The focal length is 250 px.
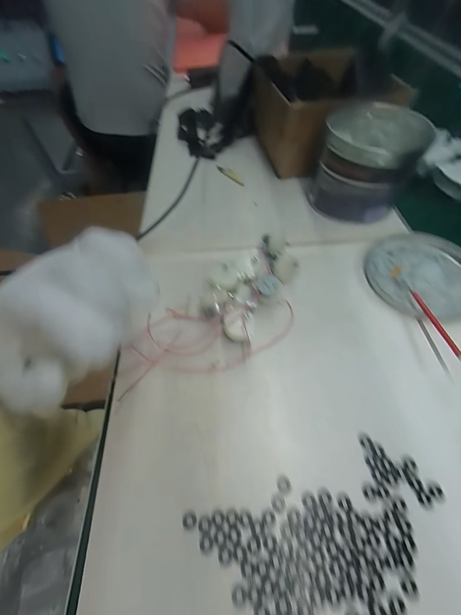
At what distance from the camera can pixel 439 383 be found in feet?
0.783

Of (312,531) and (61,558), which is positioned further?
(61,558)

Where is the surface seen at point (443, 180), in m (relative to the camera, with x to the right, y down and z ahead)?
(0.331, -0.196, 0.385)

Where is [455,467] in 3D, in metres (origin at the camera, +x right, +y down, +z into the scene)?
(0.190, 0.135, 0.209)

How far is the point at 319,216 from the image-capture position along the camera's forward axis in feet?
1.239

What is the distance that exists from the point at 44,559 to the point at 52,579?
1.8 centimetres

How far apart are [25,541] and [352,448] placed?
0.269 meters

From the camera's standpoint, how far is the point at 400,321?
0.916 feet

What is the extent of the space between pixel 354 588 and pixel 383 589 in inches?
0.78

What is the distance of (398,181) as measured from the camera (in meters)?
0.312

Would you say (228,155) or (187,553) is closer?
(187,553)

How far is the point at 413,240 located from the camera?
32.9cm

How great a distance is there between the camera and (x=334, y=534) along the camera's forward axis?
7.30 inches

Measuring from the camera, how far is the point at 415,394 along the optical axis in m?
0.236

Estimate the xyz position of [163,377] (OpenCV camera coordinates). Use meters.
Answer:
(-0.066, 0.069, 0.245)

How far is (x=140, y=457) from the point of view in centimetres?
21.8

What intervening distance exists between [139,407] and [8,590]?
0.139 metres

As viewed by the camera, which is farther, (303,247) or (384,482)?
(303,247)

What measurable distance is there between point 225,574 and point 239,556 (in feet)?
0.045

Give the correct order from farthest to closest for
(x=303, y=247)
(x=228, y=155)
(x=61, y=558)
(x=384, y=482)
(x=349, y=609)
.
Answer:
(x=228, y=155) > (x=303, y=247) > (x=61, y=558) > (x=384, y=482) > (x=349, y=609)

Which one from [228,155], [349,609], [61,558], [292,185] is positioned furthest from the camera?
[228,155]

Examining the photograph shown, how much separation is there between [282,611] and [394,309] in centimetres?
28.2

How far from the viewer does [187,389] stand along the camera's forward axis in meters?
0.242
